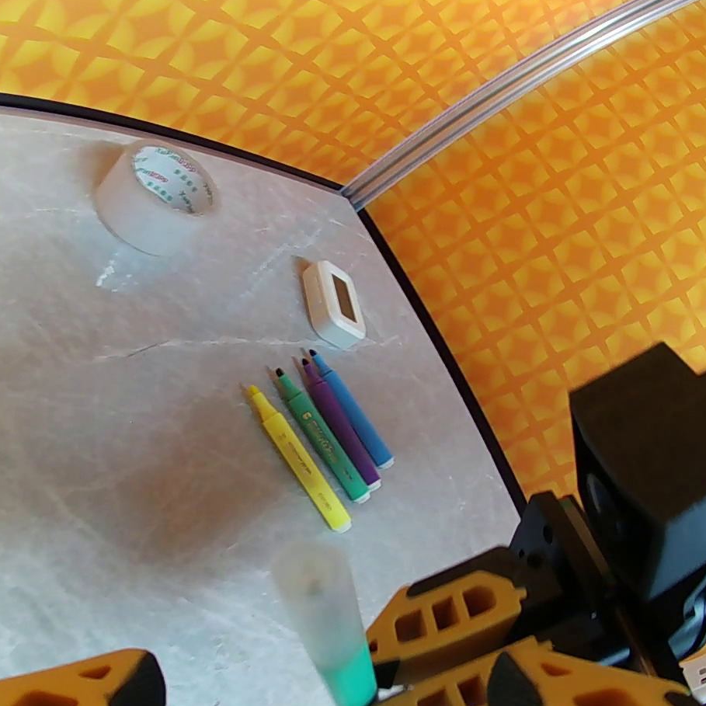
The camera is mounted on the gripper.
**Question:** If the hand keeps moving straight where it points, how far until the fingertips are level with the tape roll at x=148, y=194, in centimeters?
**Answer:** 30cm

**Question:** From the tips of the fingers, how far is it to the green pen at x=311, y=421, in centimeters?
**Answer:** 31cm

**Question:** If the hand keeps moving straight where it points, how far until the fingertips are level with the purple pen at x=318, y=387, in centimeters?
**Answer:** 33cm

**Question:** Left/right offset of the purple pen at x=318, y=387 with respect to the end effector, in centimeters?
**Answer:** 2cm right

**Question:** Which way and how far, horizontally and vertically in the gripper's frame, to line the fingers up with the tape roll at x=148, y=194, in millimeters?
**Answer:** 95mm left / 69mm up

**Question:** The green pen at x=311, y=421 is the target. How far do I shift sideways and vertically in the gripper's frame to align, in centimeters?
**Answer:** 2cm right / 11cm down

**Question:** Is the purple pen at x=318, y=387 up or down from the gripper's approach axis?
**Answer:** down

